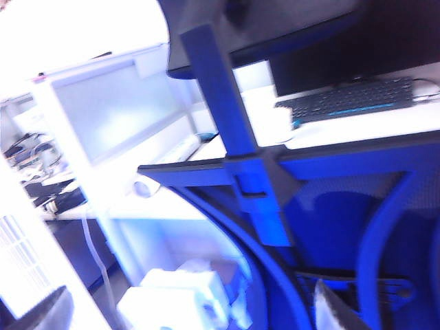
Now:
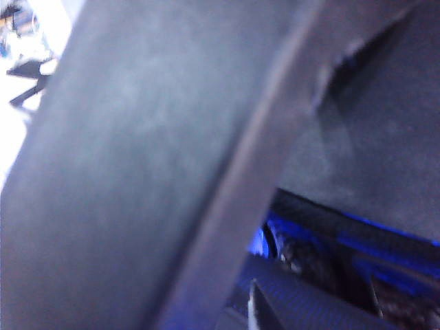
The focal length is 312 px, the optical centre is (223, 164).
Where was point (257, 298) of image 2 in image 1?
on the gripper
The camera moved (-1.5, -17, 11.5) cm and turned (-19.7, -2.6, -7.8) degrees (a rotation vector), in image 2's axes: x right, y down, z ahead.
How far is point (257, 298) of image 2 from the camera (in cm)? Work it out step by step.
Same point in image 1: it moves with the camera, so can't triangulate
Estimated depth ≈ 8.7 cm
